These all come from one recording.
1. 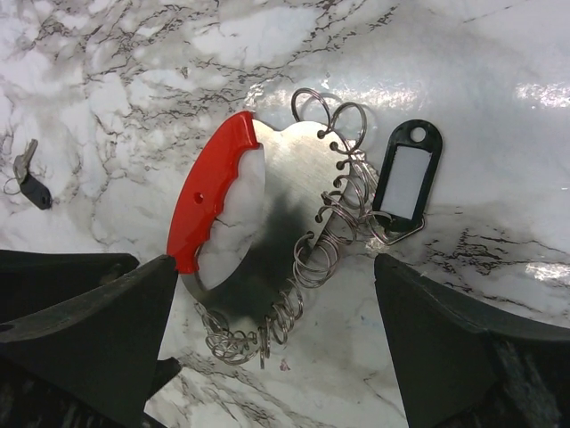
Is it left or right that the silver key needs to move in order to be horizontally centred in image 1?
right
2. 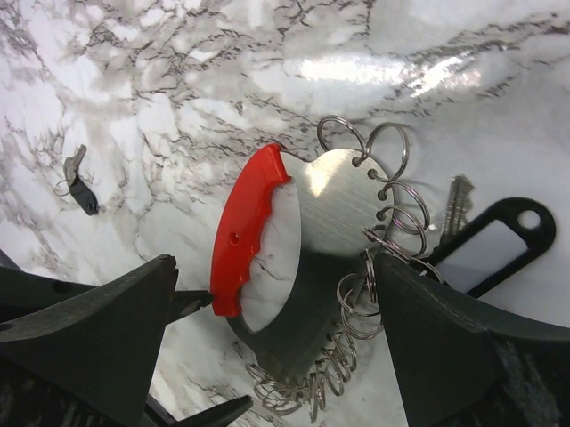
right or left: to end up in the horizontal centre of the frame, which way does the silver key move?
left
